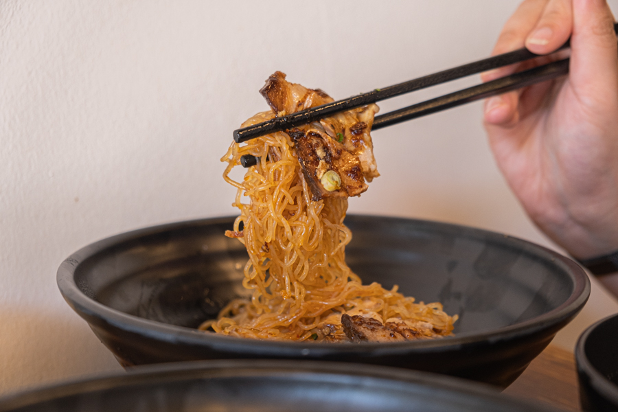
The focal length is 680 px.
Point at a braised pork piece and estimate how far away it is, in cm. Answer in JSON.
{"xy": [327, 140], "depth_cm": 24.8}
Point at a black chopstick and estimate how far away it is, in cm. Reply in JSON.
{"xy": [460, 97], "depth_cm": 27.7}
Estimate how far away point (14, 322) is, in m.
0.28
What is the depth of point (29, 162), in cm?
27.4
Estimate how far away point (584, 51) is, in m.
0.31
